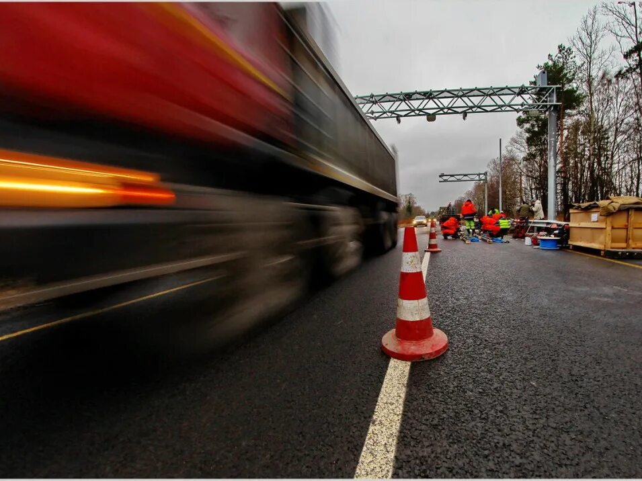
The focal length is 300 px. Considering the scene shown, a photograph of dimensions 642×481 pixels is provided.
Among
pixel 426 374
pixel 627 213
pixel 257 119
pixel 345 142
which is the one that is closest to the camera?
pixel 426 374

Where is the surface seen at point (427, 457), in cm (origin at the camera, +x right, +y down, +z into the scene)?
(49, 100, 137)

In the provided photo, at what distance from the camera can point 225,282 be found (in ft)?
8.38

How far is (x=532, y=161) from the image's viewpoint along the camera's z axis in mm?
32189

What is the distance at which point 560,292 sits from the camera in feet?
13.3

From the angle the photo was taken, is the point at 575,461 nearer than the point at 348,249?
Yes

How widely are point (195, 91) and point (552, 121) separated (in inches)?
863

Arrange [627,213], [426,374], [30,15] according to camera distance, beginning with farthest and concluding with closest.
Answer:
[627,213]
[426,374]
[30,15]

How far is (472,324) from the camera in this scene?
2983 millimetres

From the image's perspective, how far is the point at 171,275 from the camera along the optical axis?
2105 mm

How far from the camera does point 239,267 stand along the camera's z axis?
2.66m

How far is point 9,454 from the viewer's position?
1412 mm

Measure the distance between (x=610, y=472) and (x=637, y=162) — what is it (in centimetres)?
2469

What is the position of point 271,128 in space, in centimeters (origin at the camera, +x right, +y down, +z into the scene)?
(-47, -106, 281)

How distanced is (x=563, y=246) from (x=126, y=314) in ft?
38.0

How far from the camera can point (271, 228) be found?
306 centimetres

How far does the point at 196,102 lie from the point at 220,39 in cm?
59

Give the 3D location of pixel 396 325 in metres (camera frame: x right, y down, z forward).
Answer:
(0.66, 0.75, 2.59)

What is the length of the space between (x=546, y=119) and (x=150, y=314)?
116 ft

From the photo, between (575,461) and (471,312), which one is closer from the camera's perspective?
(575,461)

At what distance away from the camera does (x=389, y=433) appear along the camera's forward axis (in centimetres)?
151

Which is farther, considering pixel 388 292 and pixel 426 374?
pixel 388 292

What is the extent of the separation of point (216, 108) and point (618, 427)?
3070 millimetres
